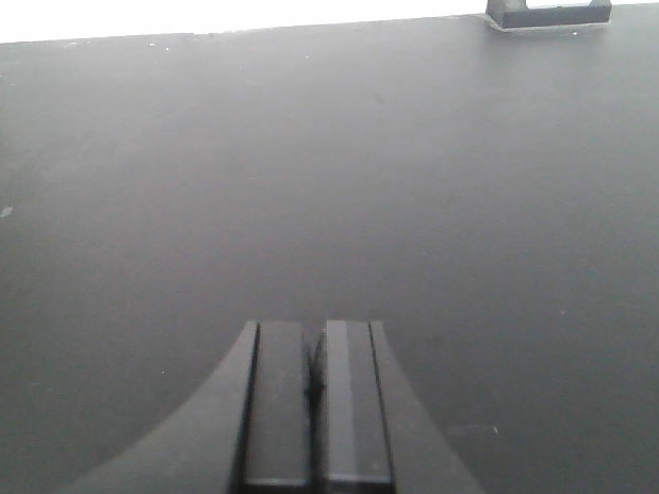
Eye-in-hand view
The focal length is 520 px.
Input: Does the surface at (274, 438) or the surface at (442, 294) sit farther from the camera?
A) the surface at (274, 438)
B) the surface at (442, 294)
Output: B
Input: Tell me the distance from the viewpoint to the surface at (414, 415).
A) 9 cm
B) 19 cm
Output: A
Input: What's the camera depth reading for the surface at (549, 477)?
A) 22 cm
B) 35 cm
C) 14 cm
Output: A
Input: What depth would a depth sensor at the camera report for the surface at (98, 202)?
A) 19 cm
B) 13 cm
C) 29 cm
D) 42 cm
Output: D
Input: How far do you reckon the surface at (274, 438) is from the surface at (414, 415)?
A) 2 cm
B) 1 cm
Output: A
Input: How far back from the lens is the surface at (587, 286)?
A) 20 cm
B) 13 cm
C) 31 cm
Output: C
